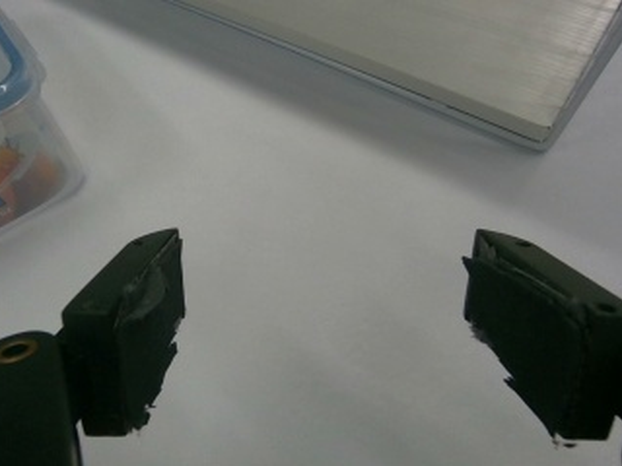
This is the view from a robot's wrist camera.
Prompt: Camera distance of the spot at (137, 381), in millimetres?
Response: 72

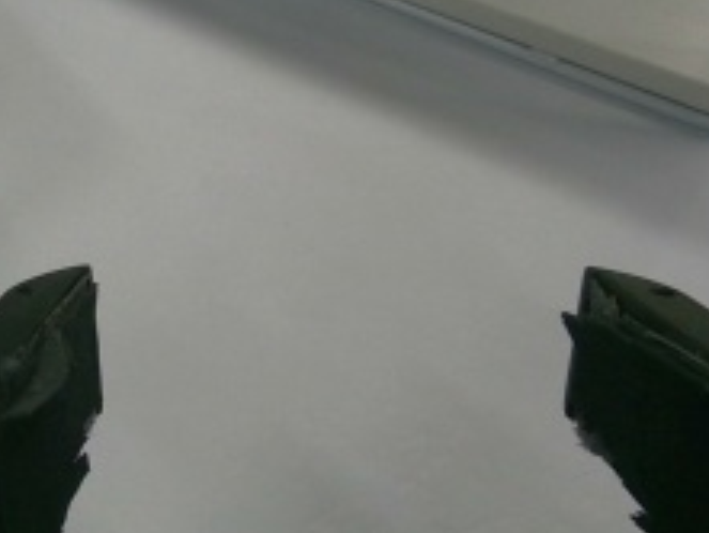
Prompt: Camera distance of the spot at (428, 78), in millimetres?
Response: 237

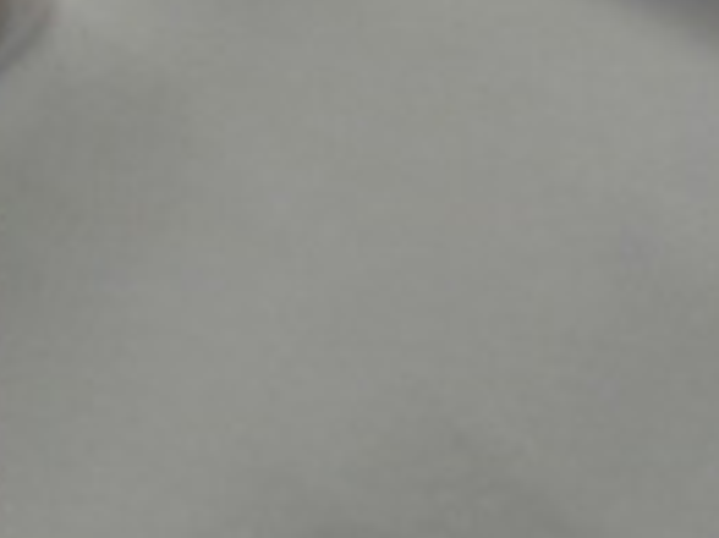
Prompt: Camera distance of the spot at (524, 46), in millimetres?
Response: 203

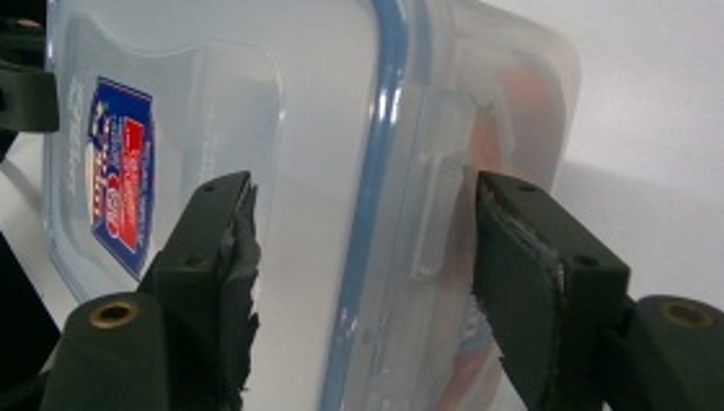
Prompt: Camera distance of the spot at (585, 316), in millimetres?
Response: 73

